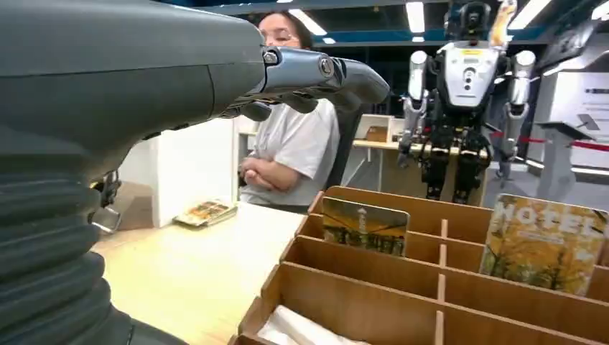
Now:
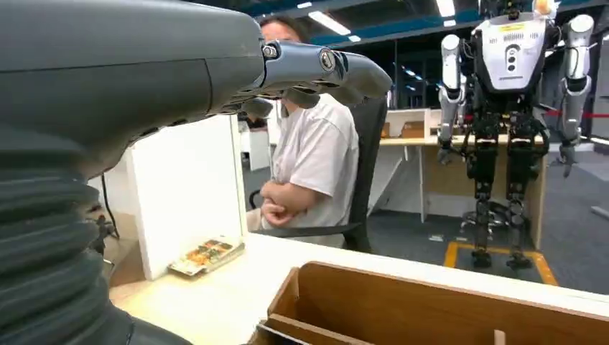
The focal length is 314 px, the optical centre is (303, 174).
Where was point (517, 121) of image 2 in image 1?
[467, 135]
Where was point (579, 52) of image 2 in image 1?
[522, 82]
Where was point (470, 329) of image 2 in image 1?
[432, 223]
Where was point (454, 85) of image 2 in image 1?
[418, 97]
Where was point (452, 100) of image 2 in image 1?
[415, 110]
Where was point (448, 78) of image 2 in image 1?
[413, 90]
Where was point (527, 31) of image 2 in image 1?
[483, 57]
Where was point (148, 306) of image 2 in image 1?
[162, 245]
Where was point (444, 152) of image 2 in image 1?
[404, 156]
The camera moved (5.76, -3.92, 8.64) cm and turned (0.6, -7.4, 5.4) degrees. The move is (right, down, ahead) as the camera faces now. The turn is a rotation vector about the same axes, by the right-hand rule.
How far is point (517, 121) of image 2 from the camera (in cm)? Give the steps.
In image 1: (467, 135)
Lens distortion: small
Without the rotation = (467, 135) rotated by (-0.6, 7.4, -5.4) degrees = (518, 117)
Shift in y = 117 - 121 = -4 px, too small to triangulate
Depth by eye ≈ 176.0 cm
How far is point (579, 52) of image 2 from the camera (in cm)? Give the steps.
In image 1: (522, 82)
Lens distortion: small
Without the rotation = (522, 82) rotated by (-0.6, 7.4, -5.4) degrees = (577, 52)
Shift in x = 577 - 579 = -2 px, too small to triangulate
Depth by eye ≈ 155.1 cm
